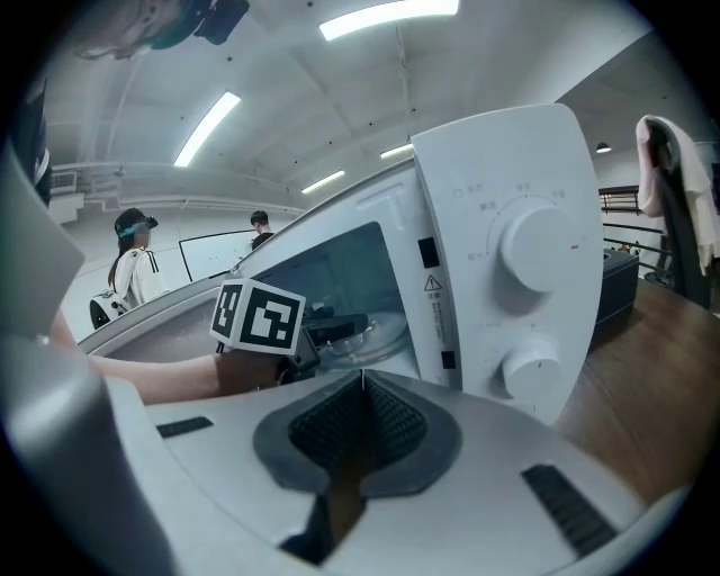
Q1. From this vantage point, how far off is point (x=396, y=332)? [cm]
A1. 29.7cm

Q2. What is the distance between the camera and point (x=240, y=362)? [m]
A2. 0.143m

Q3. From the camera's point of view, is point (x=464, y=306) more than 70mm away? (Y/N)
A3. Y

